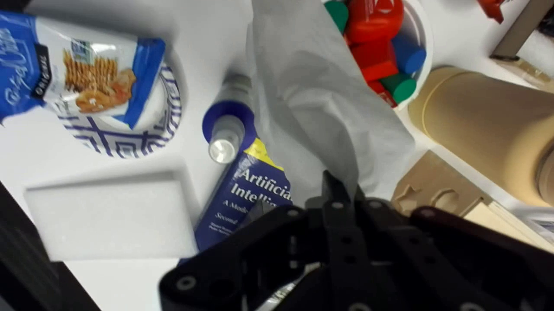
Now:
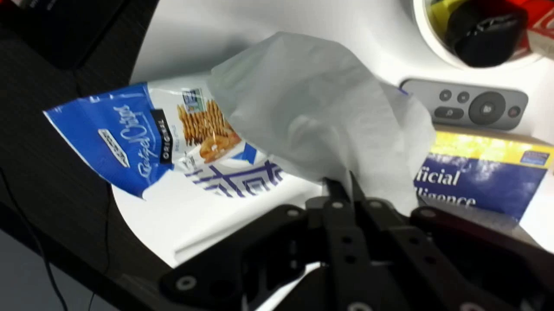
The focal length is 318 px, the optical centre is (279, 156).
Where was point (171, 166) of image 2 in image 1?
[42, 104]
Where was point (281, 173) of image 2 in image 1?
[153, 146]
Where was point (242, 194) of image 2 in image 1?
[111, 153]
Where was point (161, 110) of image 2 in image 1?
[45, 47]
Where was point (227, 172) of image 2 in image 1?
[103, 128]
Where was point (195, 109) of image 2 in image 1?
[82, 59]
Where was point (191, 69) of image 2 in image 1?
[97, 22]
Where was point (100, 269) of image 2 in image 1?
out of view
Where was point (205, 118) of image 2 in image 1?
[90, 71]
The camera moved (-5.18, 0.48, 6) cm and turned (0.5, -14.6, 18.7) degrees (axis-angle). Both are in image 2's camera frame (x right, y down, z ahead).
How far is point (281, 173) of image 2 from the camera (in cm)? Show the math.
Same point in image 1: (153, 146)
Lens distortion: small
With the camera's turn undone = (153, 146) rotated by (-0.5, 14.6, -18.7) degrees = (242, 175)
Disparity in x = 242 − 281 = -39 px
Pixels from centre = 242 − 279 = -37 px
Depth = (focal length × move right − pixels from centre × move ahead) / disparity = (318 × (-5.18) − (-37) × 6) / (-39) = (-1647.24 − (-222)) / (-39) = -1425.24 / (-39) = 36.5 cm
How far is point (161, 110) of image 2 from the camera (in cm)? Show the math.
Same point in image 1: (45, 47)
Lens distortion: small
With the camera's turn undone = (45, 47) rotated by (-0.5, 14.6, -18.7) degrees = (134, 122)
Disparity in x = 134 − 161 = -27 px
Pixels from centre = 134 − 279 = -145 px
Depth = (focal length × move right − pixels from centre × move ahead) / disparity = (318 × (-5.18) − (-145) × 6) / (-27) = (-1647.24 − (-870)) / (-27) = -777.24 / (-27) = 28.8 cm
